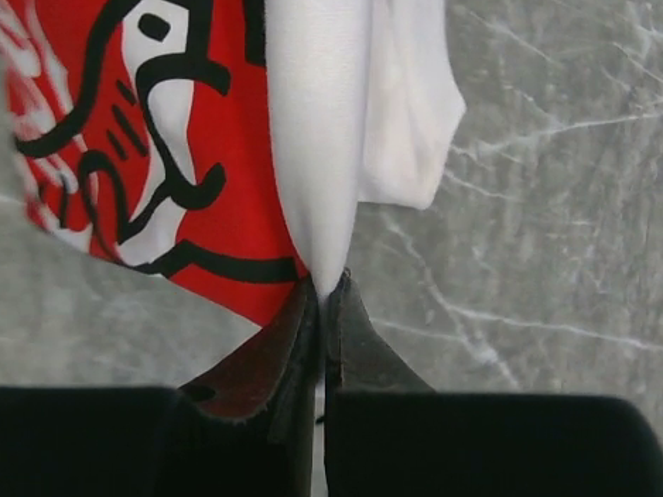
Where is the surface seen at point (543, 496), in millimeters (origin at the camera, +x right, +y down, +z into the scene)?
(12, 13, 30)

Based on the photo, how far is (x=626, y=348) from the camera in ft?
1.323

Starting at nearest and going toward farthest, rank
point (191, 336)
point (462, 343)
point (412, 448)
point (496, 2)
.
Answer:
point (412, 448) < point (496, 2) < point (191, 336) < point (462, 343)

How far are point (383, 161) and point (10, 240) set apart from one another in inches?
7.71

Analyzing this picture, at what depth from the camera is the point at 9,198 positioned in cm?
27.4

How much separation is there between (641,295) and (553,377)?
3.35 inches

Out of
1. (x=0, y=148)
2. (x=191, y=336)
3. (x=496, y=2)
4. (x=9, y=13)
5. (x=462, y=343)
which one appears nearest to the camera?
(x=9, y=13)

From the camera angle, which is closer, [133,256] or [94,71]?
[94,71]

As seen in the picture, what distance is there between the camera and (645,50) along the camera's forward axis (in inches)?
12.71

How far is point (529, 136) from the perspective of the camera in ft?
1.067

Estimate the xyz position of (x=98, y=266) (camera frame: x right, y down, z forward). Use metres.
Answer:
(-0.123, 0.009, 0.296)

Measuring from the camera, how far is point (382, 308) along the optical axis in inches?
13.54

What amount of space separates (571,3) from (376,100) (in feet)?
0.416

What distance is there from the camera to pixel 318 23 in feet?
0.394

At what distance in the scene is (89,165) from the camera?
263 mm

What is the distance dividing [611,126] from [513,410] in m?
0.354

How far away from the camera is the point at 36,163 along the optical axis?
0.876ft

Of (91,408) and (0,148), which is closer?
(91,408)

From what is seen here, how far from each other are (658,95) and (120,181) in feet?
1.045

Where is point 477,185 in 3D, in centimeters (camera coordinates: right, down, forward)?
(8.7, -3.8, 32.9)

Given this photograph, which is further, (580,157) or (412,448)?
(580,157)

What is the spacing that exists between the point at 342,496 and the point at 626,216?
1.268 feet

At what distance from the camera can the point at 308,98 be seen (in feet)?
0.416
